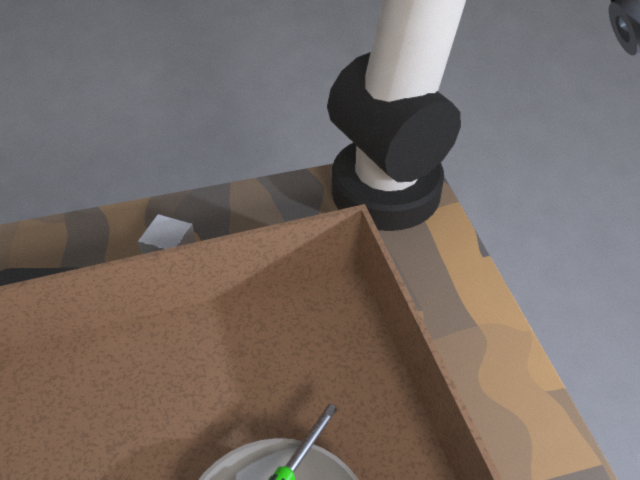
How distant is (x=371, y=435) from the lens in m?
0.525

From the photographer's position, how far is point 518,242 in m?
1.669

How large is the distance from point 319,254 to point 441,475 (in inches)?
8.36

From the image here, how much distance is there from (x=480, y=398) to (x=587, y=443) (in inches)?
3.32

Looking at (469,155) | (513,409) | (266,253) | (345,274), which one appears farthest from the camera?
(469,155)

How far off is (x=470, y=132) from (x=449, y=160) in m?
0.140

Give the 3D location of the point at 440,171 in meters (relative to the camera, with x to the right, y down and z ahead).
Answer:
(0.118, -0.067, 0.676)

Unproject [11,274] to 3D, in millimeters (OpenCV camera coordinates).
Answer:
(-284, 32, 635)

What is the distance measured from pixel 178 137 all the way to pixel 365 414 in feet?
5.022

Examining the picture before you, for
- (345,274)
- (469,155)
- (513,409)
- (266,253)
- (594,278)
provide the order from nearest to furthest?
(513,409), (266,253), (345,274), (594,278), (469,155)

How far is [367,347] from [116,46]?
195.7 cm

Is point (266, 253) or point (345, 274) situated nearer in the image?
point (266, 253)

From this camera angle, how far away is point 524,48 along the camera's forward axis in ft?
7.325

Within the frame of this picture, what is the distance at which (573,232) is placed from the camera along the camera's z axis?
1.689 meters

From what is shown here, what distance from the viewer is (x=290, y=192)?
708 millimetres

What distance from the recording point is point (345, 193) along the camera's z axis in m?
0.660

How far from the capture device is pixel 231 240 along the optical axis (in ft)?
1.856

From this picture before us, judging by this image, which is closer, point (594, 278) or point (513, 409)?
point (513, 409)

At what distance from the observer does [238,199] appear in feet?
2.303

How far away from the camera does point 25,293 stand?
21.23 inches

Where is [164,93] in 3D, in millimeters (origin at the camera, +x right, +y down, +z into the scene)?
(-469, -442, 2081)

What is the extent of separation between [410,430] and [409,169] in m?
0.229

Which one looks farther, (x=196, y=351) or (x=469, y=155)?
(x=469, y=155)
